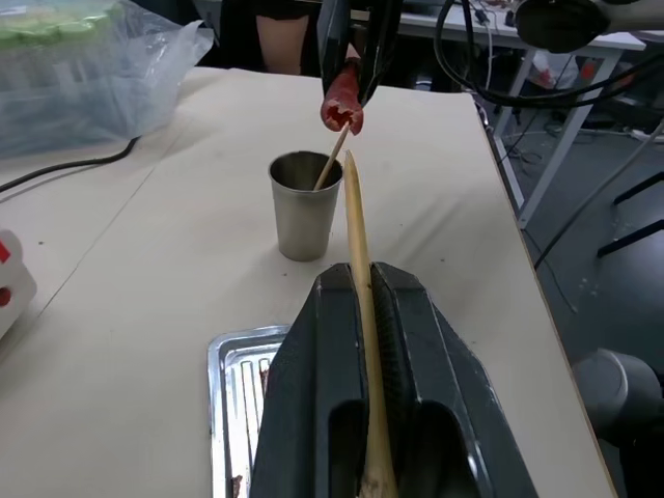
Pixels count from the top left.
Question: I'd like the distance from the camera to point (49, 369).
Answer: 28 cm

Question: How much more depth does point (420, 210) have than point (514, 317)?
Answer: 11 cm

Question: How much extra distance from the camera does point (85, 240) have compared with point (204, 354)?
Answer: 8 cm

Question: Which object, point (57, 136) or point (226, 380), has more distance to the camera?
Answer: Point (57, 136)

